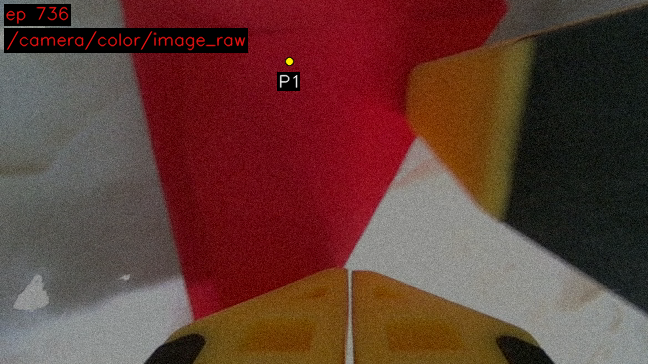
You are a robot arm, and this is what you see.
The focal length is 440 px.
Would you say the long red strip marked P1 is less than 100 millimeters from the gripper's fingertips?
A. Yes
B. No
A. Yes
